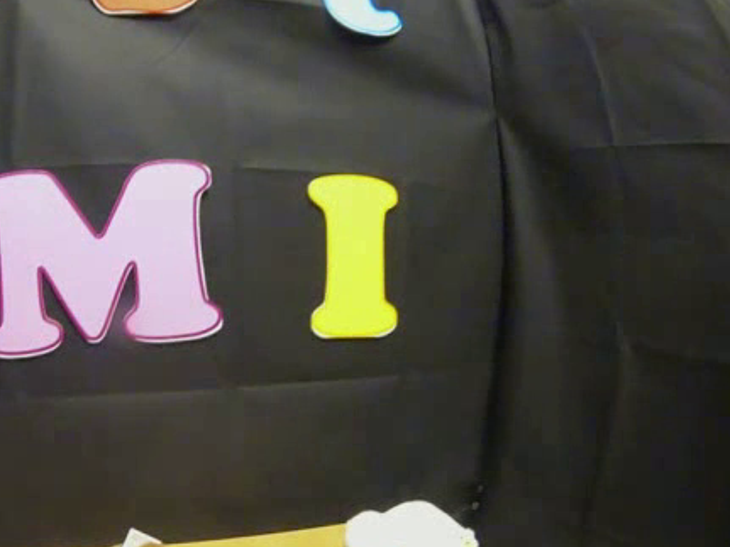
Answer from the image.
Input: Give me the range from the camera to the point at (431, 100). In cm, please. Just the number.
Output: 105.5
Input: What distance separates the point at (197, 437) from the camera? In cm, please. Just the number.
Output: 79.7
Input: What distance is the point at (425, 280) from the camera at? In cm, please. Just the number.
Output: 101.1
Input: Give me the range from the camera to the point at (207, 95). In cm, please. Just the number.
Output: 85.0
Input: Can you tell how far the point at (219, 500) is from the camera? In cm, please. Just the number.
Output: 80.6
